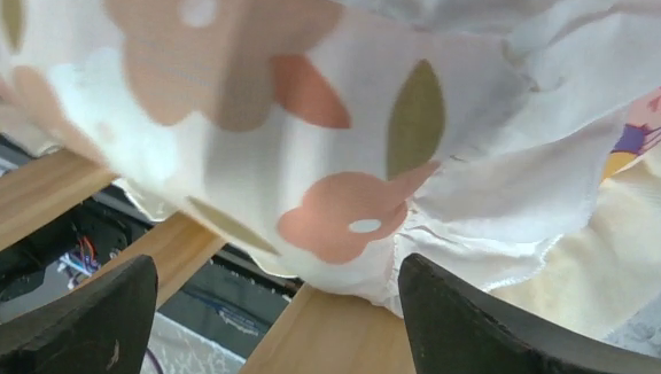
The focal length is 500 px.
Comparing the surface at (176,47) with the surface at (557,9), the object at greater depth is the surface at (176,47).
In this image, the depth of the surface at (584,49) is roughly 12.8 cm.
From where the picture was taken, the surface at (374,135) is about 14.7 cm away.
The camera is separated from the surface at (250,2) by 15.1 cm.
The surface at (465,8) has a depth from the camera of 13.2 cm.
